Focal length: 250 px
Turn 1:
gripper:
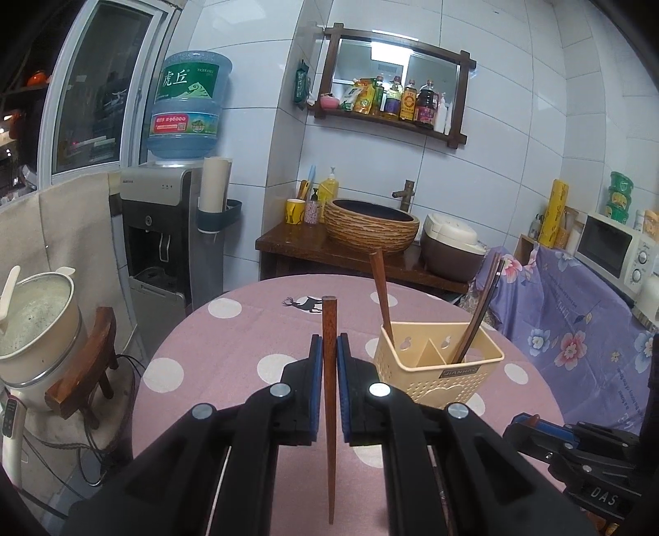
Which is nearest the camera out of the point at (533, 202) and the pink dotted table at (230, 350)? the pink dotted table at (230, 350)
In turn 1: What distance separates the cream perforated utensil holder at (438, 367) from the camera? roughly 8.1 in
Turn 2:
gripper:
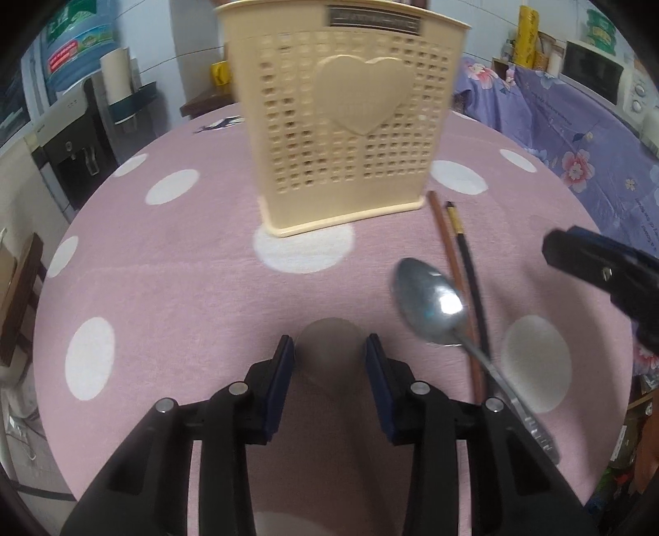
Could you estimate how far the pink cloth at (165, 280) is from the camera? roughly 6.1 in
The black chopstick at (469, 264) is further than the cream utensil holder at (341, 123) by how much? roughly 1.4 in
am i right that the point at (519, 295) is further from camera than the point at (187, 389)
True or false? true
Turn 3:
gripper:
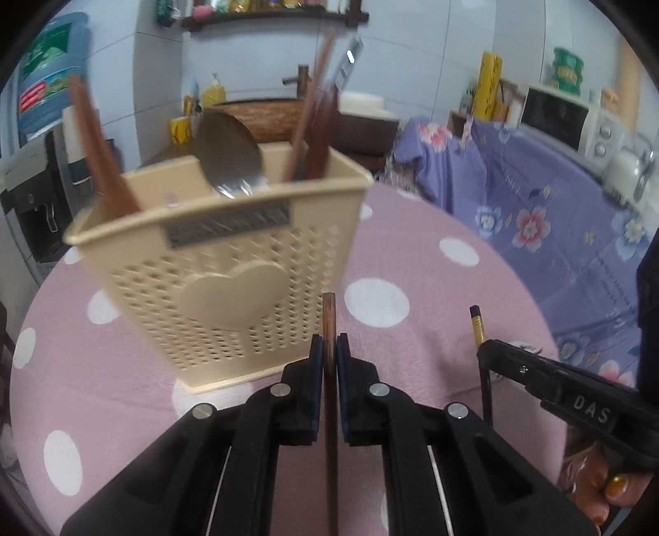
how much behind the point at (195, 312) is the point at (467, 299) roughly 6.5 in
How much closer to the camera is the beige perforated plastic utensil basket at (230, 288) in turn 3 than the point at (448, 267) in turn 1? 26.9 in
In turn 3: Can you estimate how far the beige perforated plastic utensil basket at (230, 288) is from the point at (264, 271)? roughly 0.7 in
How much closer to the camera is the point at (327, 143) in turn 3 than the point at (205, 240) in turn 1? 24.4 in
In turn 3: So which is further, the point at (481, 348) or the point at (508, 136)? the point at (508, 136)
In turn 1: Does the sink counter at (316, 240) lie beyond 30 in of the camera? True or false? true
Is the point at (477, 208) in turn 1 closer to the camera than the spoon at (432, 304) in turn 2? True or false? false
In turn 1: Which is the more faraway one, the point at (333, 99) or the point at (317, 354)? the point at (333, 99)
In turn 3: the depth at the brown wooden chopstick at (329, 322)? roughly 4.7 in
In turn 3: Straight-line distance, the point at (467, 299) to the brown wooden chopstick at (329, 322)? roughly 9.1 in
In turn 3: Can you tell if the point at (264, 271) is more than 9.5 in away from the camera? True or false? false
